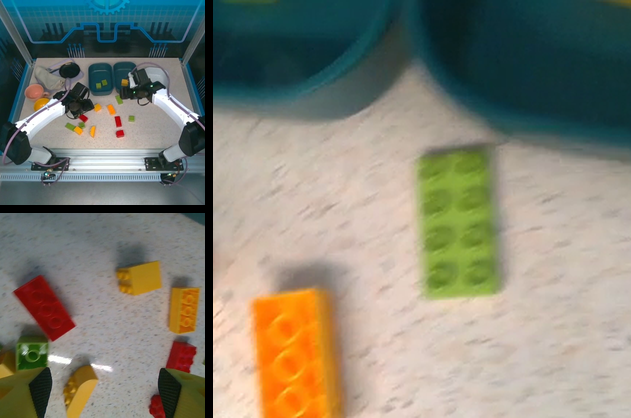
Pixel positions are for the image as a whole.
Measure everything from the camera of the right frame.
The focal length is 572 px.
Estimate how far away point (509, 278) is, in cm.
24.9
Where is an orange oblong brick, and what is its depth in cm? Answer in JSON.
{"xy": [296, 363], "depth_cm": 25.1}
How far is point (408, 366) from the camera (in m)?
0.26
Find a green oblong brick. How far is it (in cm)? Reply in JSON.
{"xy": [459, 220], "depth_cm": 24.7}
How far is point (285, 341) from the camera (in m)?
0.25
